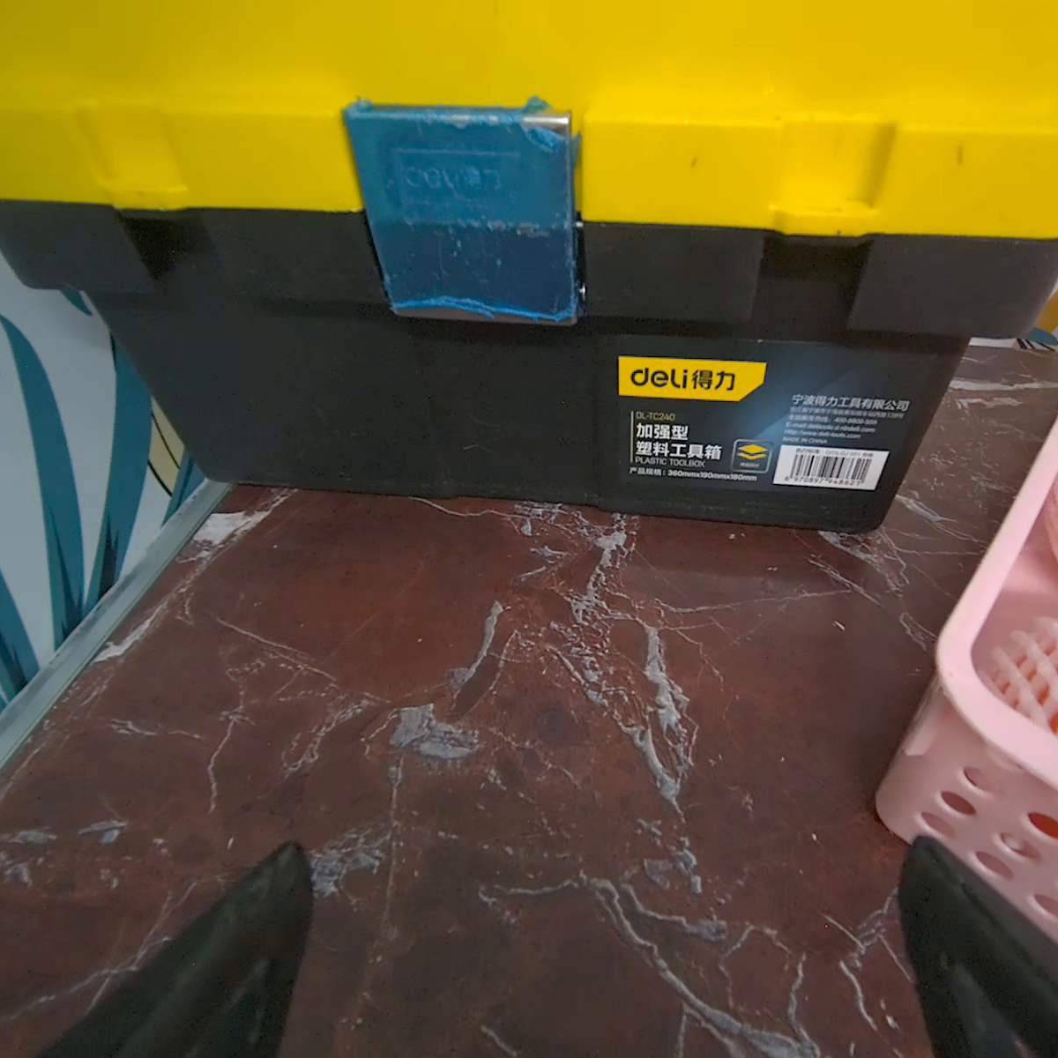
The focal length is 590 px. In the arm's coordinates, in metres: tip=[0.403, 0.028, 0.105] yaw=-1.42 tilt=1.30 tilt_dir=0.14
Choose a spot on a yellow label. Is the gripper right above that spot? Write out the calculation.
Yellow label: at (649, 376)
Where the gripper would land: (593, 1002)
Gap right in the image ≈ 0.018 m
Gap up in the image ≈ 0.164 m
Image right, in the arm's axes = (cos(yaw), sin(yaw)) = (cos(-1.42), sin(-1.42)) = (0.150, -0.989)
Image up, in the arm's axes = (-sin(yaw), cos(yaw)) = (0.989, 0.150)
Move = gap right × image right + gap up × image up = 0.018 × (0.150, -0.989) + 0.164 × (0.989, 0.150) = (0.165, 0.007) m
Goal = tip + move = (0.403, 0.028) + (0.165, 0.007) = (0.568, 0.035) m
Length of the move = √(0.165² + 0.007²) = 0.165 m
Lined up (within 0.02 m)? 0.165 ≥ 0.02, so no
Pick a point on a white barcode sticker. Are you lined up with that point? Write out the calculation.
White barcode sticker: at (826, 468)
Where the gripper would land: (593, 1002)
Gap right in the image ≈ 0.093 m
Gap up in the image ≈ 0.158 m
Image right, in the arm's axes = (cos(yaw), sin(yaw)) = (cos(-1.42), sin(-1.42)) = (0.150, -0.989)
Image up, in the arm's axes = (-sin(yaw), cos(yaw)) = (0.989, 0.150)
Move = gap right × image right + gap up × image up = 0.093 × (0.150, -0.989) + 0.158 × (0.989, 0.150) = (0.170, -0.068) m
Goal = tip + move = (0.403, 0.028) + (0.170, -0.068) = (0.573, -0.040) m
Length of the move = √(0.170² + (-0.068)²) = 0.183 m
Lined up (within 0.02 m)? 0.183 ≥ 0.02, so no
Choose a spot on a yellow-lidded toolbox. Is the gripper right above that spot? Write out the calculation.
Yellow-lidded toolbox: at (491, 192)
Where the gripper would land: (593, 1002)
Gap right in the image ≈ -0.033 m
Gap up in the image ≈ 0.153 m
Image right, in the arm's axes = (cos(yaw), sin(yaw)) = (cos(-1.42), sin(-1.42)) = (0.150, -0.989)
Image up, in the arm's axes = (-sin(yaw), cos(yaw)) = (0.989, 0.150)
Move = gap right × image right + gap up × image up = -0.033 × (0.150, -0.989) + 0.153 × (0.989, 0.150) = (0.146, 0.056) m
Goal = tip + move = (0.403, 0.028) + (0.146, 0.056) = (0.549, 0.084) m
Length of the move = √(0.146² + 0.056²) = 0.156 m
Lined up (within 0.02 m)? 0.156 ≥ 0.02, so no
